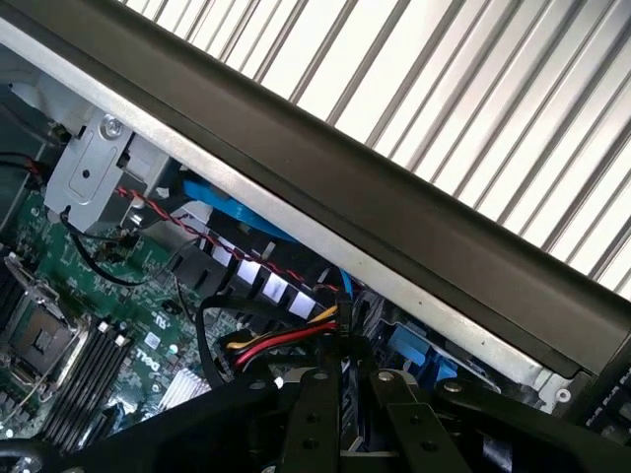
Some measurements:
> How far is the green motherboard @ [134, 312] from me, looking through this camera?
35.3 centimetres
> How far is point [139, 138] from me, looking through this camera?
25.8 centimetres
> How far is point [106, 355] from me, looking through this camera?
35.5 centimetres
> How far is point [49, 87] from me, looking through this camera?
27.2 centimetres
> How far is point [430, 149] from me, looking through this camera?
32.2 centimetres
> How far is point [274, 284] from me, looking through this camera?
24.3 centimetres
